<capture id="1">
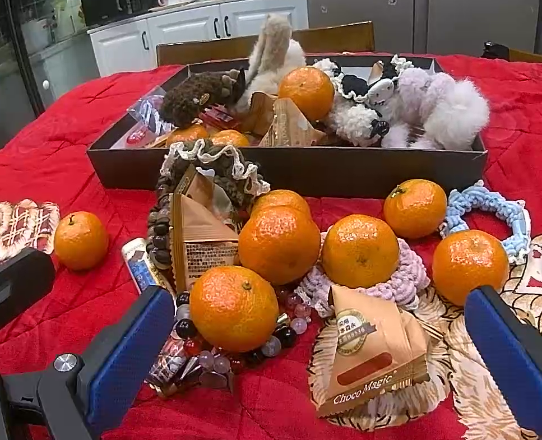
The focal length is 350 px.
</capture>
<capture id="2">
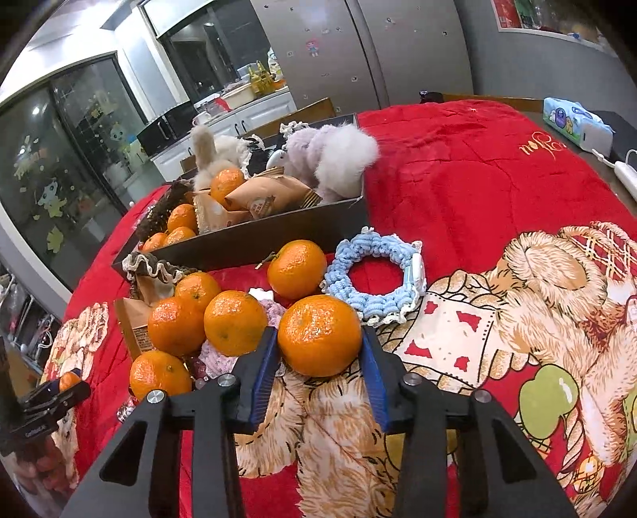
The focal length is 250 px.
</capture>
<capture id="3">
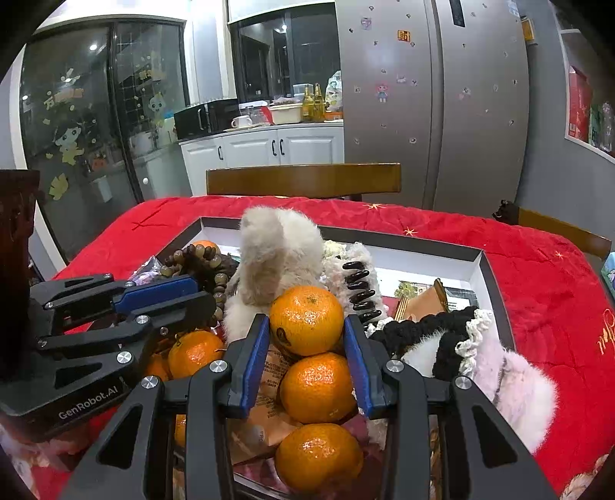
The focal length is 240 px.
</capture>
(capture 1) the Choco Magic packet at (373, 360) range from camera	118 millimetres.
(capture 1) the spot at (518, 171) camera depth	224 millimetres.
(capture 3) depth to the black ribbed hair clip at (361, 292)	132 millimetres.
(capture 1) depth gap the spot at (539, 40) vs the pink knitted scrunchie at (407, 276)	754 millimetres.
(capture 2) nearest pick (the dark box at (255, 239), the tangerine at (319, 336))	The tangerine.
